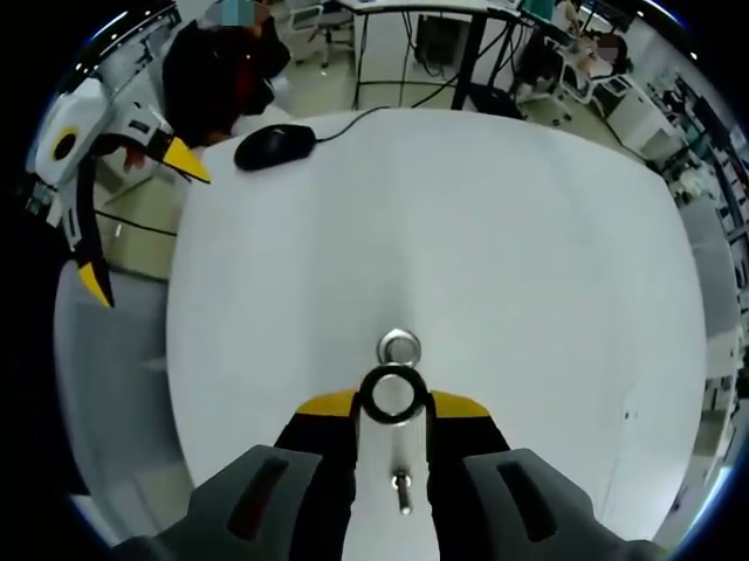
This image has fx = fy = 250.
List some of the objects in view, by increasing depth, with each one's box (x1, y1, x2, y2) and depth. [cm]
silver metal bolt: [391, 470, 413, 515], 16.6 cm
white desk: [167, 110, 706, 538], 22.7 cm
black computer mouse: [234, 124, 317, 171], 24.1 cm

